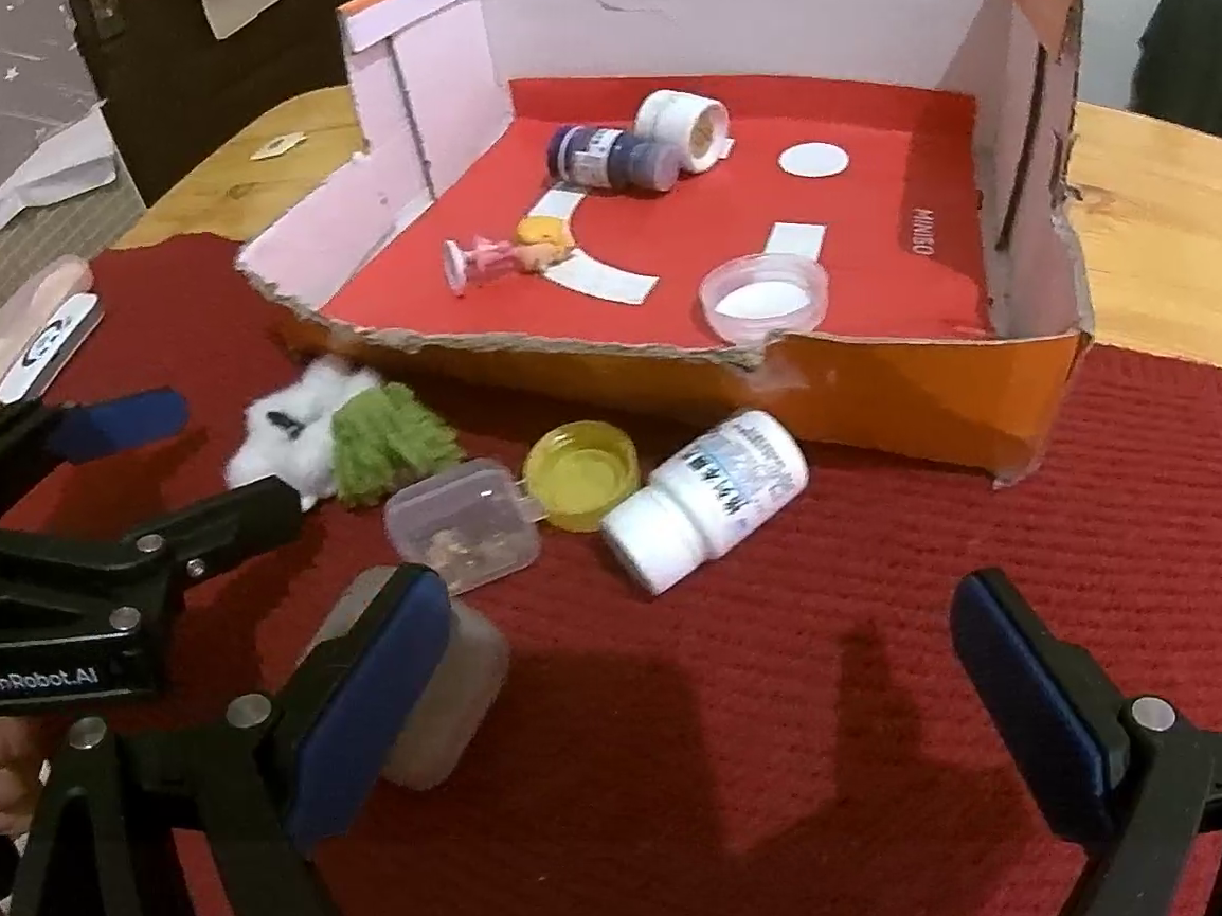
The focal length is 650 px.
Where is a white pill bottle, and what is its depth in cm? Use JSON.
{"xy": [740, 472], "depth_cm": 14.8}
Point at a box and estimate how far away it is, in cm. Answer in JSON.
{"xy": [934, 61], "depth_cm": 26.1}
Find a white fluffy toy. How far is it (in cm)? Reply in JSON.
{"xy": [287, 444], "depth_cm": 17.8}
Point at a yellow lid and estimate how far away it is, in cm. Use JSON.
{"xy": [581, 467], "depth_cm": 17.4}
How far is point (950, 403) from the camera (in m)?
0.141
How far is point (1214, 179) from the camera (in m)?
0.281
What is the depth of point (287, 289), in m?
0.216
